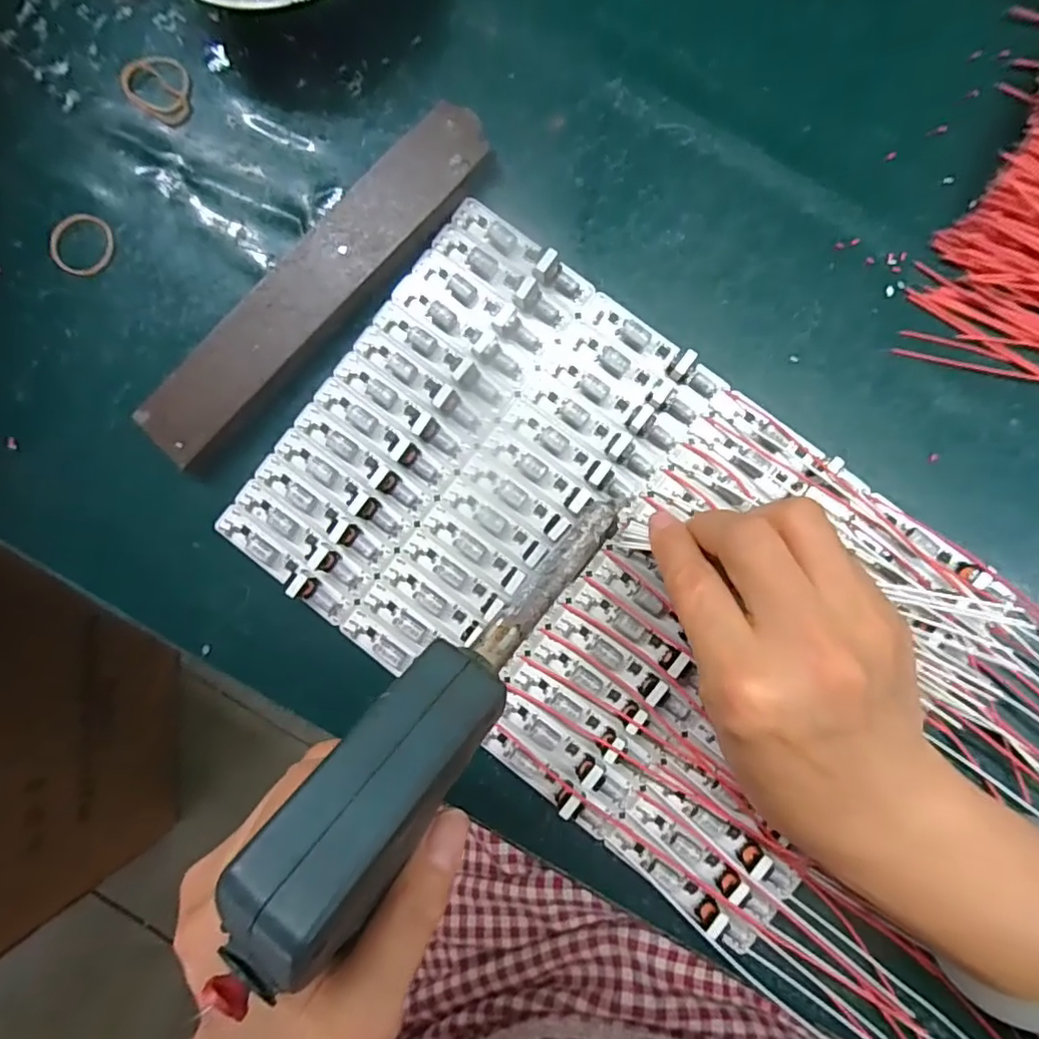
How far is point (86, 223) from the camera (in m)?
0.277
